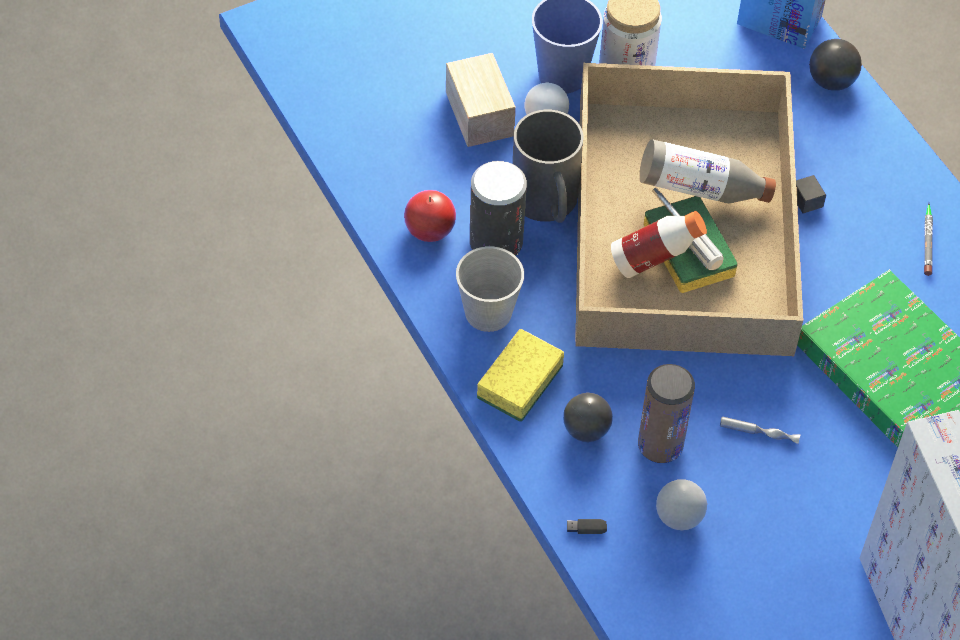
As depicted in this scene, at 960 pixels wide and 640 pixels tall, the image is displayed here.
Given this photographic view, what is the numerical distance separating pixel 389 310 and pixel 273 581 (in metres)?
0.54

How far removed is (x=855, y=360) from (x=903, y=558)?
1.056 feet

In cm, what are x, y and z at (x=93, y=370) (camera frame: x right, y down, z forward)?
(-63.4, 8.3, 351.6)

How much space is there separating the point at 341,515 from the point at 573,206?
907 millimetres

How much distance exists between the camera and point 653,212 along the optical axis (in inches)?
103.31

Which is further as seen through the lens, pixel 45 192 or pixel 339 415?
pixel 45 192

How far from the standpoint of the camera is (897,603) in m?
2.30

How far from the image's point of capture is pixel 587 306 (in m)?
2.58

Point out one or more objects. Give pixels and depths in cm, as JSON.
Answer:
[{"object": "USB stick", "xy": [587, 526], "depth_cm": 239.6}, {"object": "mug", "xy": [549, 163], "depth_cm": 255.5}]

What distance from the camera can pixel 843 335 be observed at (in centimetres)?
251.9

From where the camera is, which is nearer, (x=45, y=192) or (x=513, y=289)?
(x=513, y=289)

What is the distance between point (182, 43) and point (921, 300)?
5.926 ft

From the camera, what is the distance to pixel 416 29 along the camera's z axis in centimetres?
282.5

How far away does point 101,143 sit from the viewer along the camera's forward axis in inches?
149.06

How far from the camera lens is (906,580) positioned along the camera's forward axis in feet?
7.40

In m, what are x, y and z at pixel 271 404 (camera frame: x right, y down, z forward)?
(-0.339, 0.137, 3.486)

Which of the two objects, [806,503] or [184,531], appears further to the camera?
[184,531]

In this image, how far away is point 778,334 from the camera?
250.7 cm
